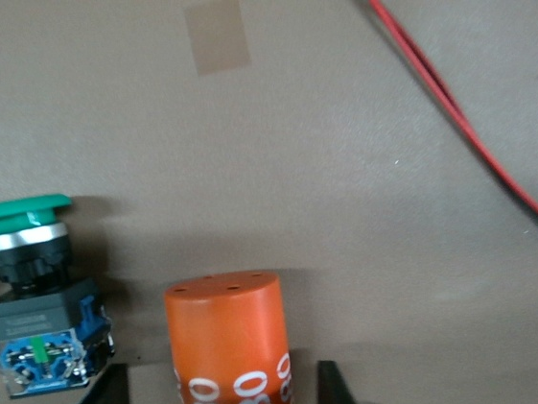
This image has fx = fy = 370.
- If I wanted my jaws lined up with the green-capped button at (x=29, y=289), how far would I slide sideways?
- Left by 77 mm
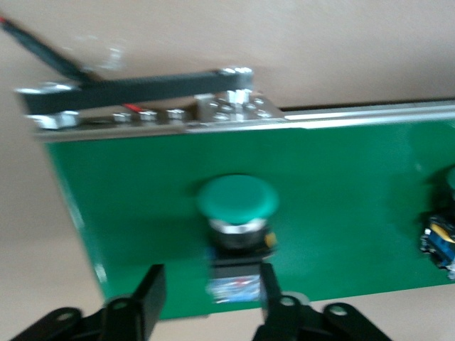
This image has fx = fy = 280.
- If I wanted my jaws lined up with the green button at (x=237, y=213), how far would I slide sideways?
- Right by 14 mm
